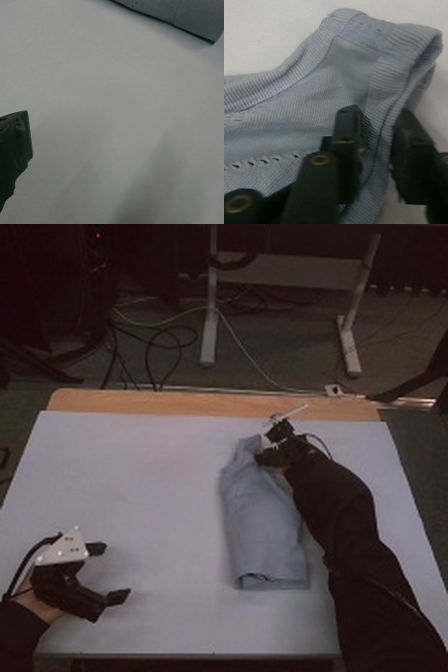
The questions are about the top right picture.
| the cloth located at (x=287, y=108) camera range (cm) | 10.7 |
| the spot at pixel (x=297, y=94) depth (cm) | 11.0 |
| the spot at pixel (x=260, y=52) z-depth (cm) | 14.3 |
| the spot at pixel (x=408, y=32) camera depth (cm) | 8.7 |
| depth to the spot at pixel (x=237, y=166) (cm) | 10.0 |
| the spot at pixel (x=237, y=166) → the cloth located at (x=287, y=108) length (cm) | 3.3 |
| the spot at pixel (x=297, y=26) depth value (cm) | 14.7 |
